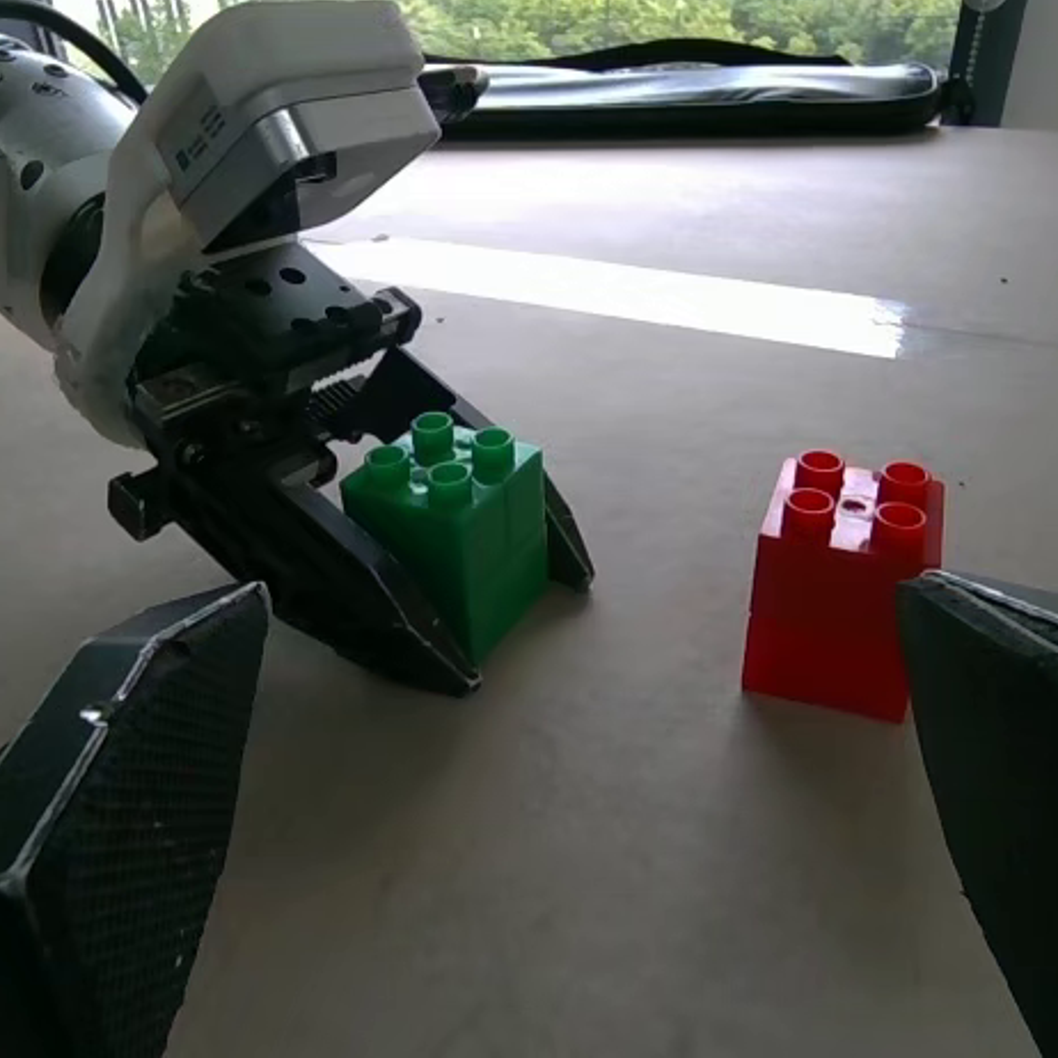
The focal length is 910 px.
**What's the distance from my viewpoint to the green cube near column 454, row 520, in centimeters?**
Depth: 18.1 centimeters.

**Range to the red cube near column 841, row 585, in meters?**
Close to 0.160 meters.

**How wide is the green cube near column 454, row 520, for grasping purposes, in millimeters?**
I'd say 37 millimeters.

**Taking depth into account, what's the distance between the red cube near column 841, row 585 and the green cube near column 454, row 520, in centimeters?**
~7.3 centimeters

